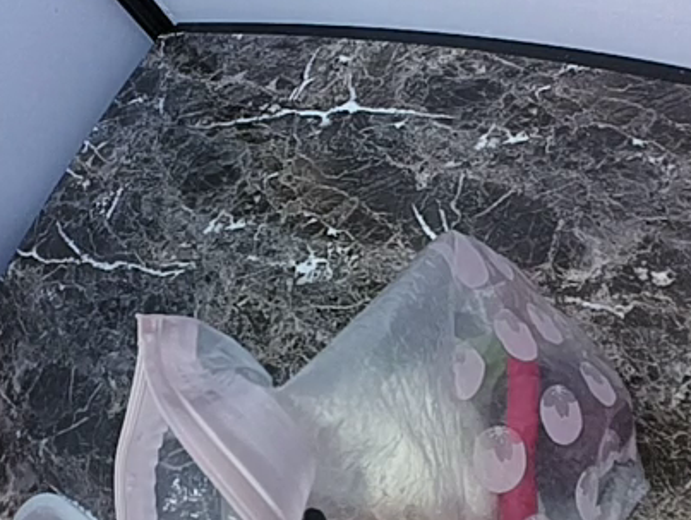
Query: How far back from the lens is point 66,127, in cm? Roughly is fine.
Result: 71 centimetres.
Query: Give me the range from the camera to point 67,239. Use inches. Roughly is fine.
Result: 24 inches.
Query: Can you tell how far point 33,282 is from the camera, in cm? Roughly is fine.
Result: 59 centimetres.
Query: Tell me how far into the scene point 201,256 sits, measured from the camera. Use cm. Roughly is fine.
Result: 51 centimetres.
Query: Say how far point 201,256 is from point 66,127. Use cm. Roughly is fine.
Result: 35 centimetres.
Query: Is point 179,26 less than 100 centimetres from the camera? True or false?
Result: True.
